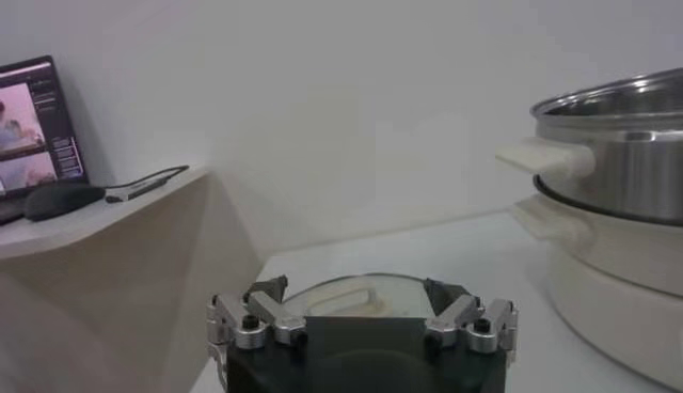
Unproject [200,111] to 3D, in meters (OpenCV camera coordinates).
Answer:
(-0.268, -0.161, 0.655)

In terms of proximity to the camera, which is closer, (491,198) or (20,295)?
(491,198)

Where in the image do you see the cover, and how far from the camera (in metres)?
(352, 294), 0.399 metres

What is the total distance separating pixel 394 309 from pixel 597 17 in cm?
56.5

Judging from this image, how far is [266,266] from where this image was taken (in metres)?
0.667

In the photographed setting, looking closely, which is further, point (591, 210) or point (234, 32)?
point (234, 32)

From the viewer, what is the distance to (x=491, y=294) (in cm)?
43.8

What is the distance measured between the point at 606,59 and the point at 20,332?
1374 mm

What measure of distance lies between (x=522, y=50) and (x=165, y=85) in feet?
2.080

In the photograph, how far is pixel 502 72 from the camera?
0.595m

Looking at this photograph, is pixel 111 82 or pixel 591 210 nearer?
pixel 591 210

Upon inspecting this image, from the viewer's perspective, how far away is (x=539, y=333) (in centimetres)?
36.1

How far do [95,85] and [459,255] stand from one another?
72.5 centimetres

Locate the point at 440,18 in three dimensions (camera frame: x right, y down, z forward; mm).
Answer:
(161, -298, 581)

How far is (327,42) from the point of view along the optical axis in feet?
1.984

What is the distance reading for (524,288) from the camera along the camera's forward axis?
0.434m

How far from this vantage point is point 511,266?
483 mm

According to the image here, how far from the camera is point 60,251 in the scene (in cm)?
76.7
